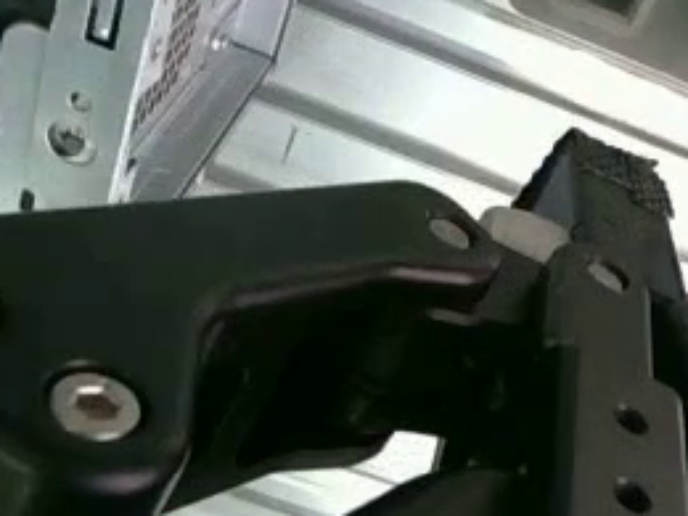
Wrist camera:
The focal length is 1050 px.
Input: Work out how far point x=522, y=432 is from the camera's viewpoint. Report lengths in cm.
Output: 10.0cm.
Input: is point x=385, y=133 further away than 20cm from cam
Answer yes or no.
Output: Yes.
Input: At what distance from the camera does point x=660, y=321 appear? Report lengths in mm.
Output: 126mm.
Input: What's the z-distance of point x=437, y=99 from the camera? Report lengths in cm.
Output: 37.0cm.
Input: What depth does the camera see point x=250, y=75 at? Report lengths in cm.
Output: 35.0cm.
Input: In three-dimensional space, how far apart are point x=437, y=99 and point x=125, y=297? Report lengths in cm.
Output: 29.2cm.
